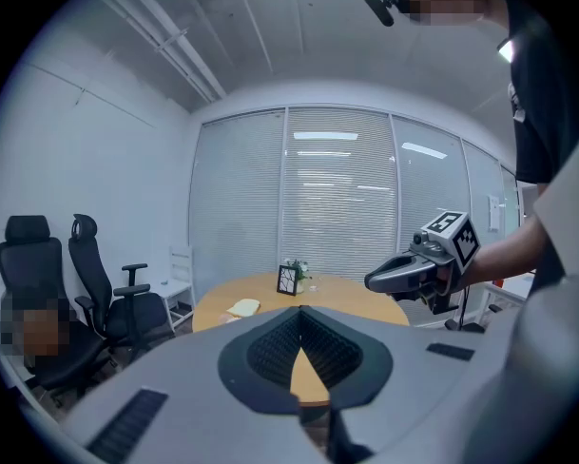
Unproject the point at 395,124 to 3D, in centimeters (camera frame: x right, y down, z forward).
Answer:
(111.1, -115.2, 107.5)

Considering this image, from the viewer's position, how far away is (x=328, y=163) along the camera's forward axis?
121.1 cm

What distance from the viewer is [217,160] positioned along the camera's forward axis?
55.51 inches

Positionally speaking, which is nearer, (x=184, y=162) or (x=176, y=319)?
(x=176, y=319)

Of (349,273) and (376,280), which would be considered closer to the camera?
(376,280)

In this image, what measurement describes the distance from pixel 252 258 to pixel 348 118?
1.711m

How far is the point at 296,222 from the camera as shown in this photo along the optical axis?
1.272 meters

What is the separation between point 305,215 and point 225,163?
1.027 meters

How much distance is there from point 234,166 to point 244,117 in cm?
63.7

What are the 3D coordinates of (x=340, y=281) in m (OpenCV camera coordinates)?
(0.365, 0.358, 0.956)

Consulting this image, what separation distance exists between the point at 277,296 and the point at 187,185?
5.271ft

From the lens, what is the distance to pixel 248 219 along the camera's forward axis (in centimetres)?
134.9

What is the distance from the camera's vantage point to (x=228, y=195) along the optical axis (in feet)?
4.542

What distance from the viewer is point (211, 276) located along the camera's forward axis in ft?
4.724

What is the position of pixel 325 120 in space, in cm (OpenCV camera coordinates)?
(35.3, -113.1, 120.4)

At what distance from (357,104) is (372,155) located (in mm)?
640

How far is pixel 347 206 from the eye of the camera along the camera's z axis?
1193 millimetres

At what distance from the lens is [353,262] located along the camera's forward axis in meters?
1.193

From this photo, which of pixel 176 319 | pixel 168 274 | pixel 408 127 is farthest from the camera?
pixel 168 274

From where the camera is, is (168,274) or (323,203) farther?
(168,274)

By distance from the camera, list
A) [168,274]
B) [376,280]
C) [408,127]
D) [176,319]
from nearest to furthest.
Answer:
[376,280]
[408,127]
[176,319]
[168,274]

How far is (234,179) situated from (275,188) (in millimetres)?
457

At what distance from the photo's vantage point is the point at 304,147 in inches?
49.02
